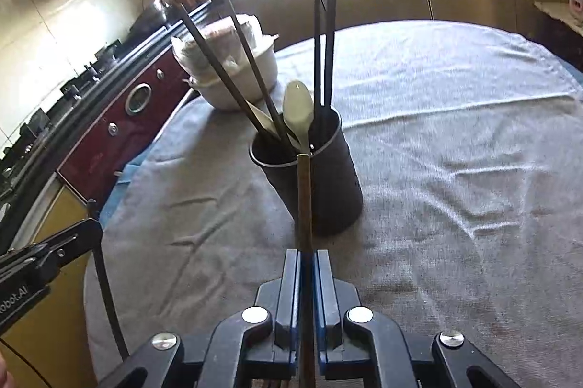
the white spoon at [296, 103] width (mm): 28
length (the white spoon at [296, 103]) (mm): 56
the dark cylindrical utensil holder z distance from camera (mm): 250
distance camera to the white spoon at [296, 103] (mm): 261
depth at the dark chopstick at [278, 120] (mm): 264
